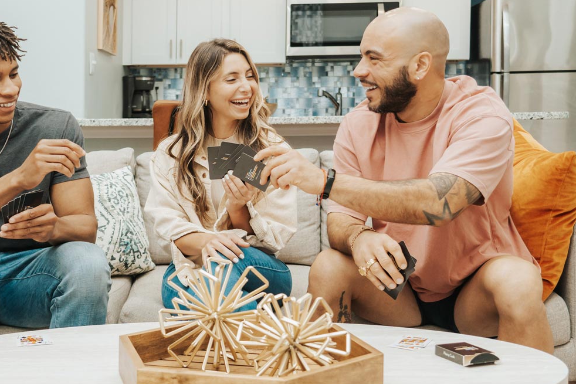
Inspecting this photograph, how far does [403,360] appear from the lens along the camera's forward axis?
1293 mm

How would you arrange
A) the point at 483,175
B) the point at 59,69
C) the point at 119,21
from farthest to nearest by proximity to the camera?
the point at 119,21 > the point at 59,69 > the point at 483,175

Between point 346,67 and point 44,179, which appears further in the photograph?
point 346,67

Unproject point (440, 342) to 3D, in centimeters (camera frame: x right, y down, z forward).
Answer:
(26, 26, 143)

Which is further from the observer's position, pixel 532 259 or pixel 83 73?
pixel 83 73

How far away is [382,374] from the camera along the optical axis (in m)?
1.09

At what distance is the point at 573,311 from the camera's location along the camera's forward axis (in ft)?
6.89

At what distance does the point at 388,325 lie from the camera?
6.33 ft

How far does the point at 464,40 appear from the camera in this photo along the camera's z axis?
609 cm

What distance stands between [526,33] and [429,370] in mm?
4931

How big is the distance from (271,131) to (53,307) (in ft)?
2.36

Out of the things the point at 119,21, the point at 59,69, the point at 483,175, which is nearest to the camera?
the point at 483,175

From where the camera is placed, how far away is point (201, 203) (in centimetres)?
210

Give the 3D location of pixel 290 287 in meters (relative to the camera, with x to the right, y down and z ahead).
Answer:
(0.01, 0.24, 2.05)

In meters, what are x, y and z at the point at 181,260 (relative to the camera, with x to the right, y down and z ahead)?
(-0.27, 0.17, 2.05)

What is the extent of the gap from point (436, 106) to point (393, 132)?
0.39 ft

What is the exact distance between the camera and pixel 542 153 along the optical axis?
7.32 ft

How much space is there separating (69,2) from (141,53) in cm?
167

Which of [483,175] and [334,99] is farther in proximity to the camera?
[334,99]

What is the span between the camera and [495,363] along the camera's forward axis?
1.27 metres

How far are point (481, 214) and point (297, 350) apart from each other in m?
1.02

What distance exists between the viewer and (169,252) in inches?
99.1

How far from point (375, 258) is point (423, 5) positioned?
15.2 ft
